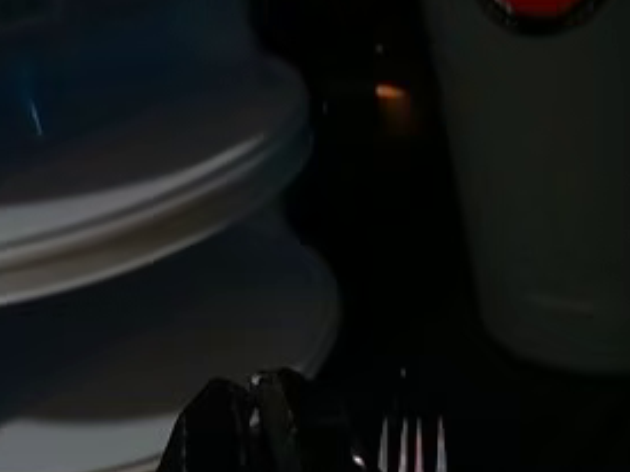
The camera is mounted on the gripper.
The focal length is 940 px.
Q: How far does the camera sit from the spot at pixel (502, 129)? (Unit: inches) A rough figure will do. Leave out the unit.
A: 13
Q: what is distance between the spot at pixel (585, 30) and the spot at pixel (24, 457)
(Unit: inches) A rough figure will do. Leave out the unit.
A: 10
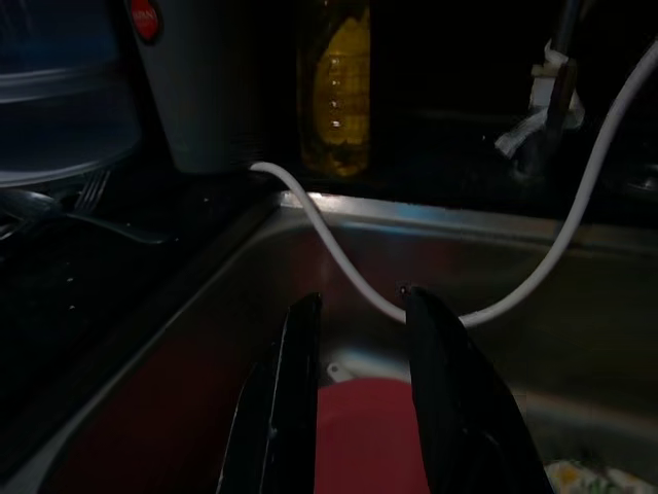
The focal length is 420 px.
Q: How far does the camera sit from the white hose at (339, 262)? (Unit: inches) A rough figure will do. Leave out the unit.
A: 16
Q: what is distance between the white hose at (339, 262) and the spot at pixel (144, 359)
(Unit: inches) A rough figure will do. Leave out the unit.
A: 8
